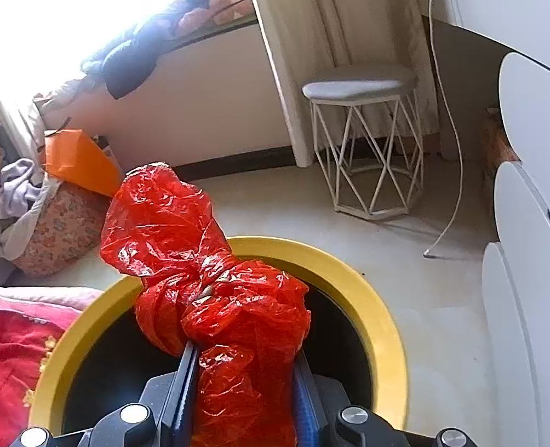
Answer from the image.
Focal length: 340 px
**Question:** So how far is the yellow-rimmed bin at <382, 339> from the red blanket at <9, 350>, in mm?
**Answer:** 378

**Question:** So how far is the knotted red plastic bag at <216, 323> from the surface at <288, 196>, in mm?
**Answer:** 1208

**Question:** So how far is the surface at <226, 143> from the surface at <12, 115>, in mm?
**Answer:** 1206

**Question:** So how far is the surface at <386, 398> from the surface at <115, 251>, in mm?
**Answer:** 156

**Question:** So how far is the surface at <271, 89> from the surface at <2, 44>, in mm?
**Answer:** 1544

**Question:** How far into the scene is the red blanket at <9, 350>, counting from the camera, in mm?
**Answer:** 270

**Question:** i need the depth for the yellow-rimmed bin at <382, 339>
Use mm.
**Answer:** 180

